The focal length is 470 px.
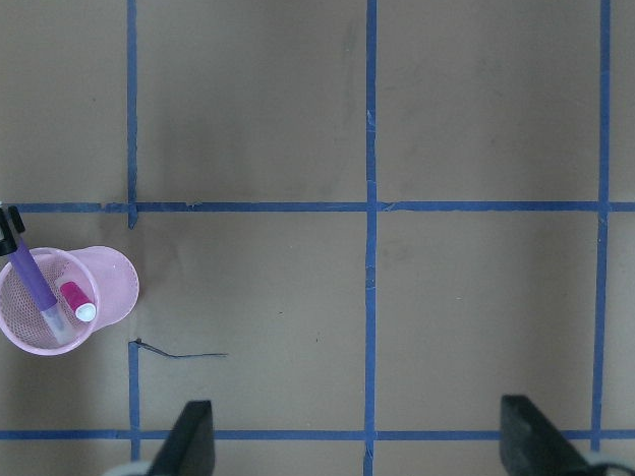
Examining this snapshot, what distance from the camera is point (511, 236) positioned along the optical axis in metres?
0.487

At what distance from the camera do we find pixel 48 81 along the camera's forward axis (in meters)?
0.483

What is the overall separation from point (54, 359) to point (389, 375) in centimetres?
35.1

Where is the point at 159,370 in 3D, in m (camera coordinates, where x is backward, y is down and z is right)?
(-0.496, 0.139, -0.165)

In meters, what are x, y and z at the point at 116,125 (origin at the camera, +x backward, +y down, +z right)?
(-0.485, -0.115, -0.206)

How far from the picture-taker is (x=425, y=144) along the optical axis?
1.588 feet

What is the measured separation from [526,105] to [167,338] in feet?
1.446

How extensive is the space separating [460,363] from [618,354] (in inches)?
6.52

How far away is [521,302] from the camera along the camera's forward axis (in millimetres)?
490

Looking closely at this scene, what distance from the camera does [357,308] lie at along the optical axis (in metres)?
0.492

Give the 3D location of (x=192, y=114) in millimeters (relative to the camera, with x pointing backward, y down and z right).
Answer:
(-484, -126, -127)

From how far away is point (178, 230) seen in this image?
48.9 centimetres

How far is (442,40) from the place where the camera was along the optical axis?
0.479 m

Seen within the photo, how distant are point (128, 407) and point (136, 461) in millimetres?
59

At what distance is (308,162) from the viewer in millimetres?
485

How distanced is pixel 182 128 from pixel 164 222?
0.098m

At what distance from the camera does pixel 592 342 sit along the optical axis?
0.492 m

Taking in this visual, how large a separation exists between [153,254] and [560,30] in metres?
0.475
